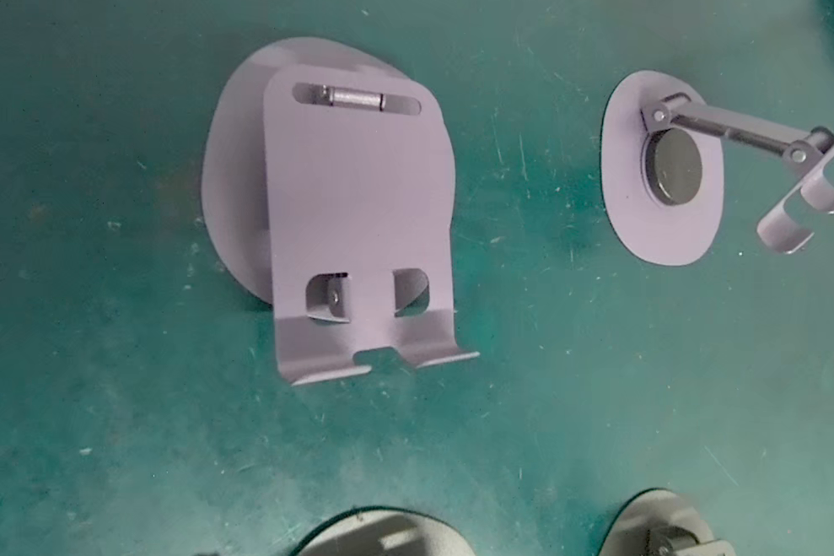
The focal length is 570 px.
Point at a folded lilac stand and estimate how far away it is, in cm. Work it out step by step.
Pixel: (350, 213)
Endpoints: (206, 225), (454, 188)
Apparent size = √((454 − 206)² + (225 − 188)²) = 251 px
Actual size ≈ 7.7 cm
Depth = focal length × actual size ÷ apparent size = 570 × 7.7 ÷ 251 = 17.5 cm
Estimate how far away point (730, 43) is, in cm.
29.0
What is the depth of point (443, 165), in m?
0.188
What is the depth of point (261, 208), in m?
0.171
